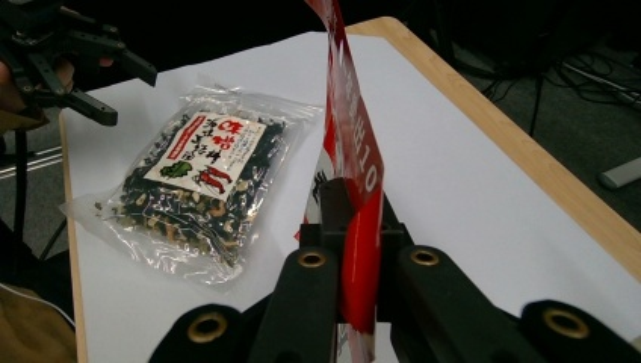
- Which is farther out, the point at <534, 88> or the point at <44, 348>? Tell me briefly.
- It's the point at <534, 88>.
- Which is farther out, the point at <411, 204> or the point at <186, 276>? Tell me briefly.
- It's the point at <411, 204>.
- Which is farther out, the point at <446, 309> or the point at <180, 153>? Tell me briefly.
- It's the point at <180, 153>.
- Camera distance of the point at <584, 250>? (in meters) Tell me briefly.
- 0.350 meters.
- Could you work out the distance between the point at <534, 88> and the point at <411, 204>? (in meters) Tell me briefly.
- Roughly 1.516 meters in a straight line.
